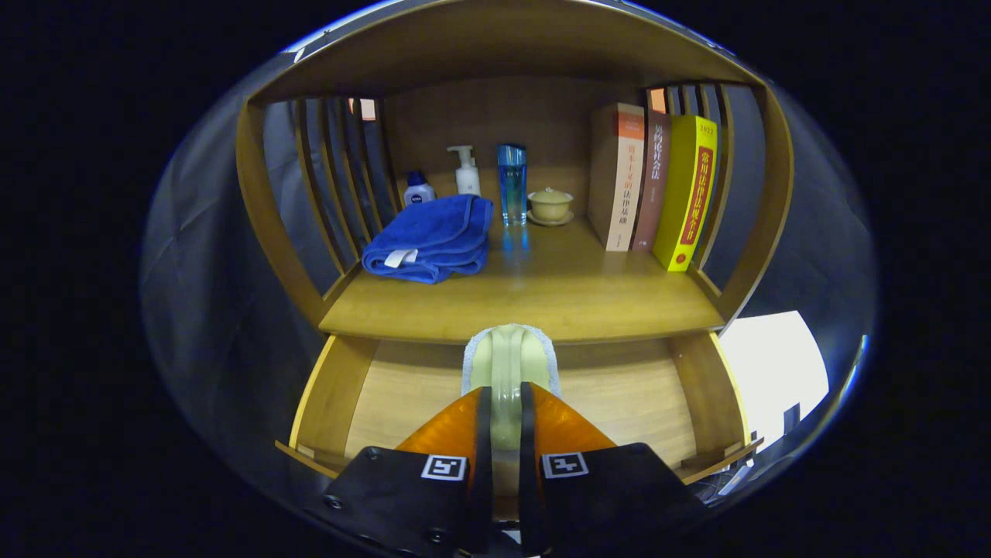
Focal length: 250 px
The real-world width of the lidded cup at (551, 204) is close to 7.3 cm.
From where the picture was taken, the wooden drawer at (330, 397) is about 24.8 cm away.
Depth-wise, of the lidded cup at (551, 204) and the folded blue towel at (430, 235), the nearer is the folded blue towel.
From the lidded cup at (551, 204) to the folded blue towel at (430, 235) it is 22.2 cm.
